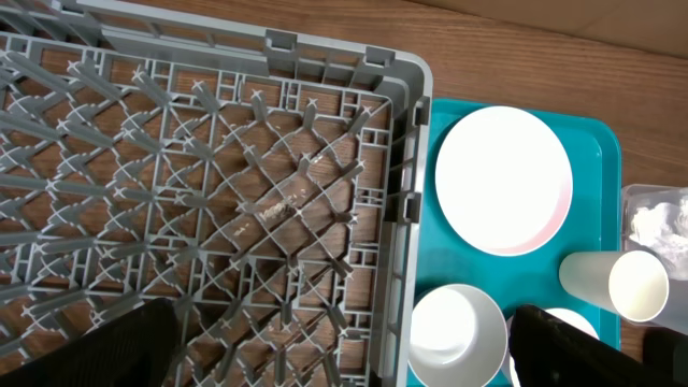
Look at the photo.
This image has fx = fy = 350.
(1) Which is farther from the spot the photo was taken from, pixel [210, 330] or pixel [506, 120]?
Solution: Pixel [506, 120].
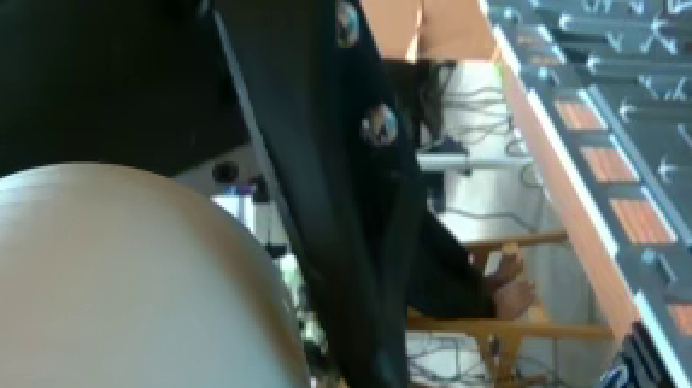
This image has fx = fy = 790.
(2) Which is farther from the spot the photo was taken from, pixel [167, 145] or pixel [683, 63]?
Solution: Pixel [683, 63].
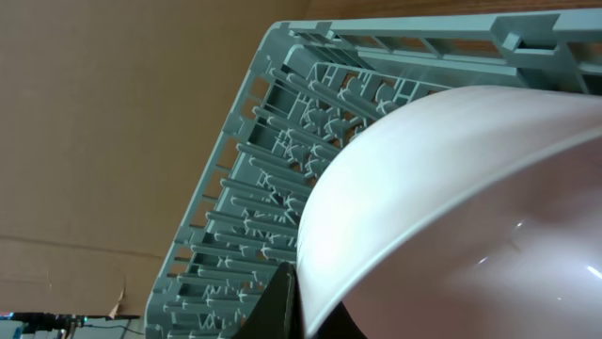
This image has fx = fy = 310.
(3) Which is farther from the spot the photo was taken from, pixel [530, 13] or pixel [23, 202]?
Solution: Pixel [23, 202].
